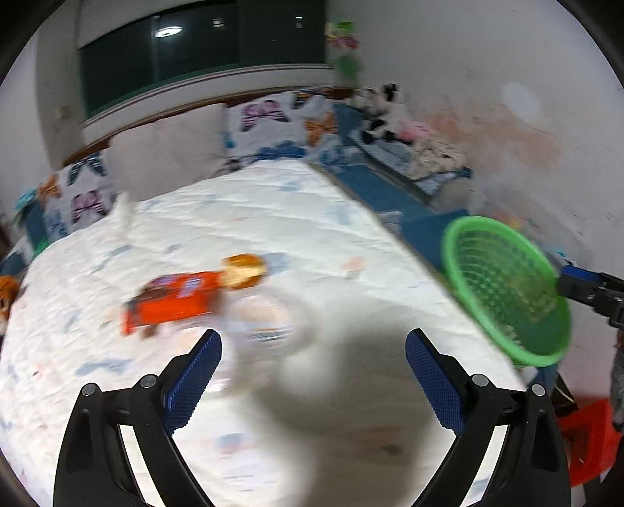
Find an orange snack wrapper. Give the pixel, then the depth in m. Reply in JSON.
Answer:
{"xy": [174, 300], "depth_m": 0.179}

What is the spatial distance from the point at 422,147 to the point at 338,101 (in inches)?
22.64

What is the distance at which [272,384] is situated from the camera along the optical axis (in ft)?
0.577

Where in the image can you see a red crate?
(585, 429)

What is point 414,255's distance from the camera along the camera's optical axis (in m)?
0.292

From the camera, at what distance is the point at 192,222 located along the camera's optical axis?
1.122 feet

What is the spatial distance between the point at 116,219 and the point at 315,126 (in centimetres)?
95.9

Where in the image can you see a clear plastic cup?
[268,316]

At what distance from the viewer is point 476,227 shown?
333 mm

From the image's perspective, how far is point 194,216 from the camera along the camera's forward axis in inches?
13.98

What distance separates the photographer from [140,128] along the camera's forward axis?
74.8 cm

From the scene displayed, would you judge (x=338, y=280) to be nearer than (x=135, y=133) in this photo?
Yes

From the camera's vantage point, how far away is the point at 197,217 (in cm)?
35.1

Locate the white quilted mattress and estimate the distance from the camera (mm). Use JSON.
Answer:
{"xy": [272, 210], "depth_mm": 355}

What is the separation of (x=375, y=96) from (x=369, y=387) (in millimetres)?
1342

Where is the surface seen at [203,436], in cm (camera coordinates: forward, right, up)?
(14.0, -8.5, -13.4)

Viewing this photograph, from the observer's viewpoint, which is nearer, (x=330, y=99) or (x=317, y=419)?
(x=317, y=419)

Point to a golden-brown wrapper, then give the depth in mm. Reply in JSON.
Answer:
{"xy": [243, 270], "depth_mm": 247}

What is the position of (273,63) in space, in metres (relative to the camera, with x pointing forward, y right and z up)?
(1.367, -0.295, 1.580)

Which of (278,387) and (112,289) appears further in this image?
(112,289)

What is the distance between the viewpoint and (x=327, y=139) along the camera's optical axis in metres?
1.061

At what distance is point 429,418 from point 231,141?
1111 mm
